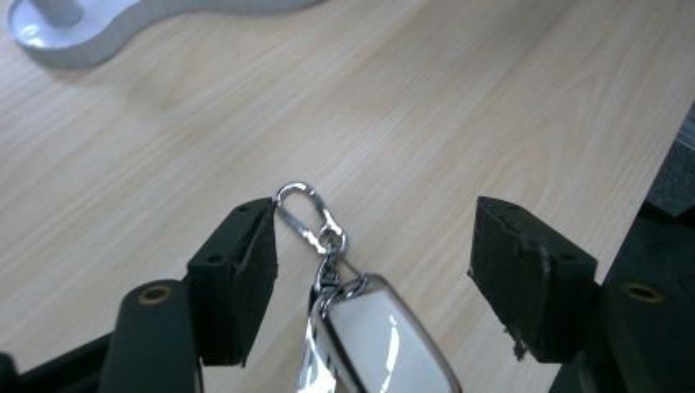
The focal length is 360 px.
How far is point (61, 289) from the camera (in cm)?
15.8
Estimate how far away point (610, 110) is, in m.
0.231
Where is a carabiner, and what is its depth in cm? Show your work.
Position in the image: (328, 241)
Edges: (282, 187), (344, 250)
Size in pixels = √((344 − 282)² + (250 − 187)²) = 88 px
Actual size ≈ 4.6 cm
Depth = focal length × actual size / size in pixels = 360 × 4.6 / 88 = 18.8 cm
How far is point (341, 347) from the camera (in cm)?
14.1
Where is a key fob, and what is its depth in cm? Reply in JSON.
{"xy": [377, 352], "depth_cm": 14.4}
